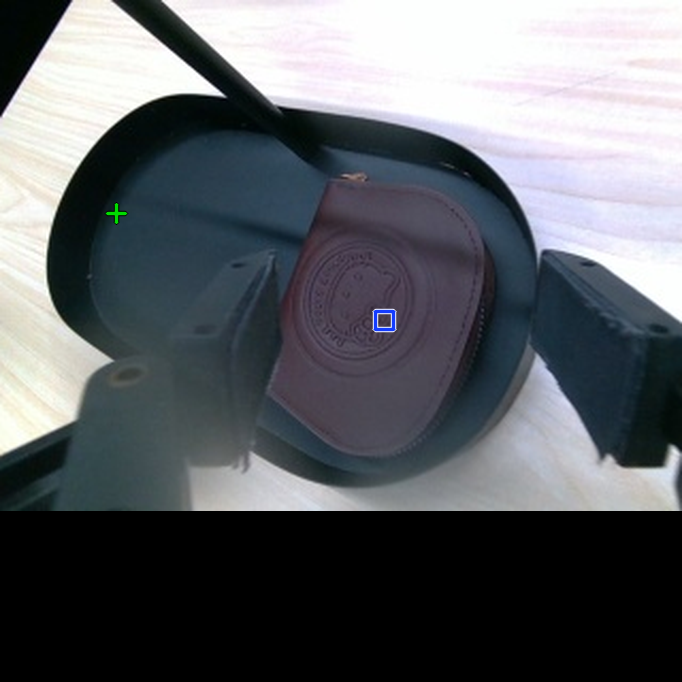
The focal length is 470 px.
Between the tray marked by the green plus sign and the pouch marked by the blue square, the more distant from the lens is the tray.
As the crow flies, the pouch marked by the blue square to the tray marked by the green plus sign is 22.8 cm.
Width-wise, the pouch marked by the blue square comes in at 8.2 cm.
